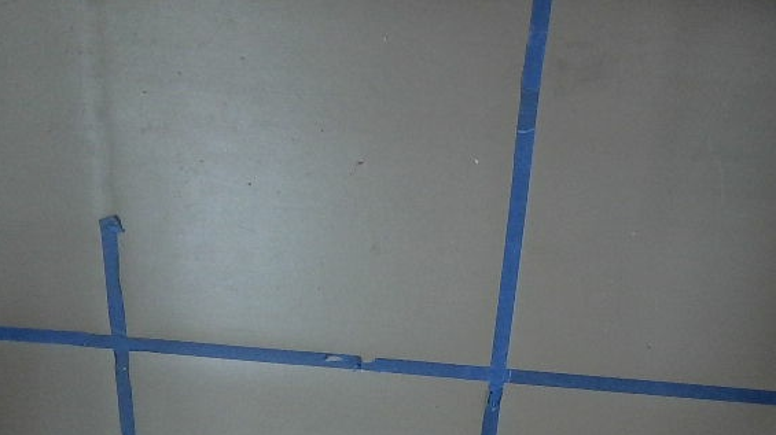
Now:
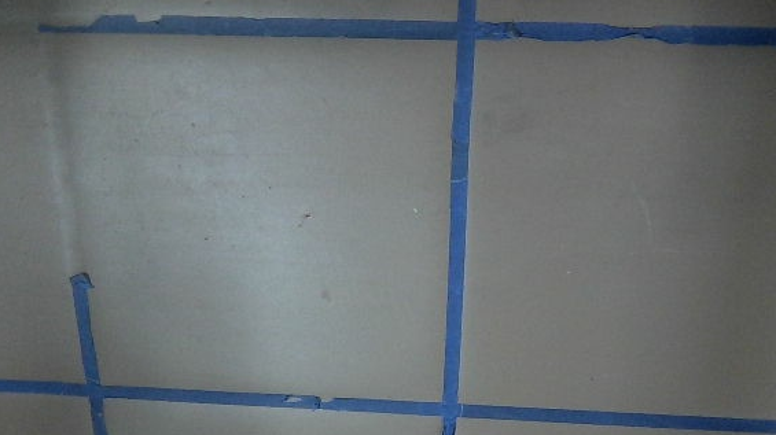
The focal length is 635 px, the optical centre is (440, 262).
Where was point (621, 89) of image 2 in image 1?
[705, 40]
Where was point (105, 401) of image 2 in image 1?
[130, 354]
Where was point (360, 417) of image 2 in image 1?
[402, 380]
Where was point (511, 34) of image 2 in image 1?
out of view
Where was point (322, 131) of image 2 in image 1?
[382, 71]
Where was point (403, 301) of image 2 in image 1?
[456, 258]
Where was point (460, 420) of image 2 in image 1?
[508, 386]
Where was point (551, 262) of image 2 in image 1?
[616, 223]
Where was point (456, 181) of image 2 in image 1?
[522, 132]
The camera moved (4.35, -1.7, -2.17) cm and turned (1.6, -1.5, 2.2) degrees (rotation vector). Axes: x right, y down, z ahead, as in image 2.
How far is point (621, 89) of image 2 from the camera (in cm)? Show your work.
In image 1: (705, 40)
Lens distortion: small
With the camera's turn undone = (705, 40) rotated by (-1.6, 1.5, -2.2) degrees = (714, 47)
Shift in x = 714 - 621 = 93 px
Pixels from centre = 714 - 440 = 274 px
Depth = (focal length * move right - pixels from centre * move ahead) / shift = (635 * 4.35 - 274 * (-2.17)) / 93 = (2762.25 - (-594.58)) / 93 = 3356.83 / 93 = 36.1 cm
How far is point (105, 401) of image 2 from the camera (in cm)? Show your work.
In image 1: (130, 354)
Lens distortion: small
With the camera's turn undone = (130, 354) rotated by (-1.6, 1.5, -2.2) degrees = (153, 382)
Shift in x = 153 - 105 = 48 px
Pixels from centre = 153 - 440 = -287 px
Depth = (focal length * move right - pixels from centre * move ahead) / shift = (635 * 4.35 - (-287) * (-2.17)) / 48 = (2762.25 - 622.79) / 48 = 2139.46 / 48 = 44.6 cm
